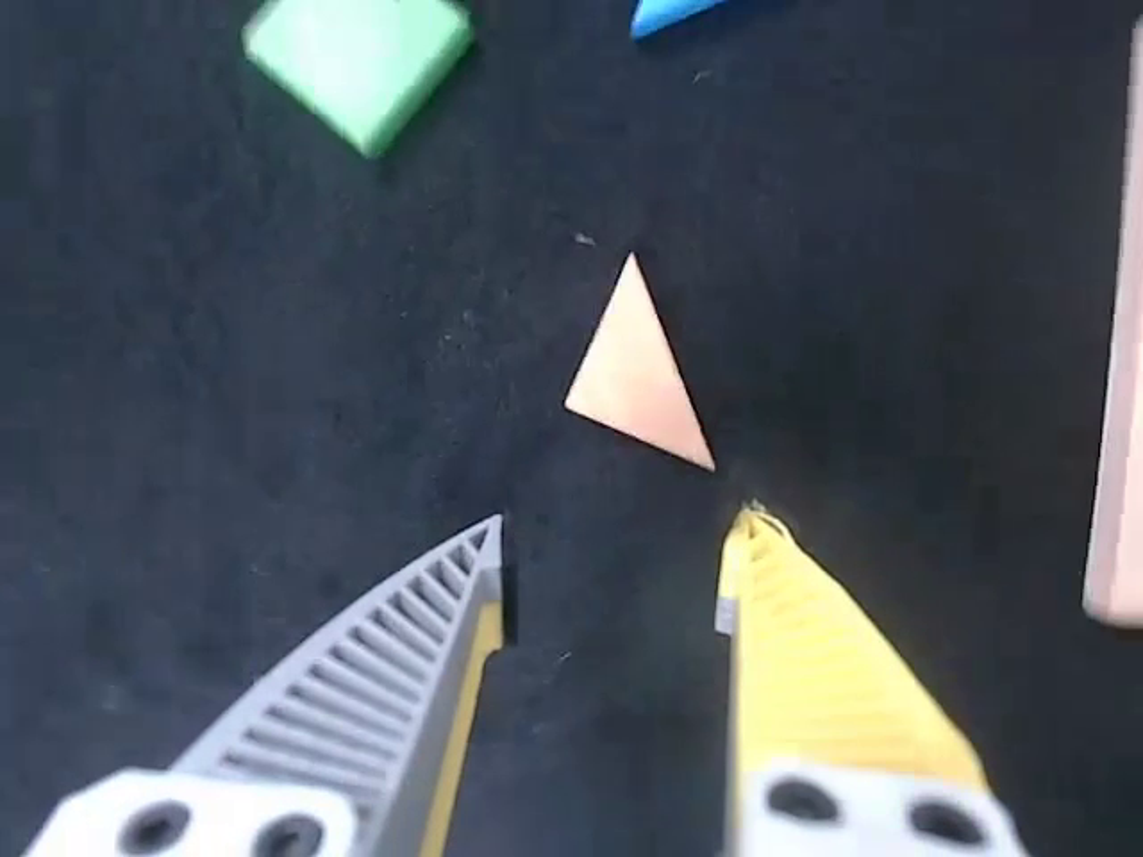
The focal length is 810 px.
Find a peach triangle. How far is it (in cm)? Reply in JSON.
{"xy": [638, 374], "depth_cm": 16.5}
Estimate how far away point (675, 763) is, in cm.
17.8
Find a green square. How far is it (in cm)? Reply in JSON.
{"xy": [359, 61], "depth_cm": 16.3}
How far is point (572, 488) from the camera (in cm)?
17.5
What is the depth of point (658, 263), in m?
0.17
